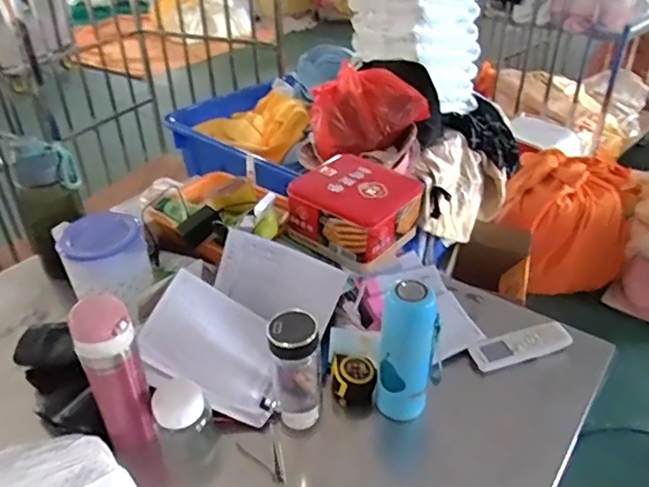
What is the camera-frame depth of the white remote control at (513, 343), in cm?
86.8
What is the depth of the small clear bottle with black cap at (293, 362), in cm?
72.5
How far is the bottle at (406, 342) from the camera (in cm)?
73.8
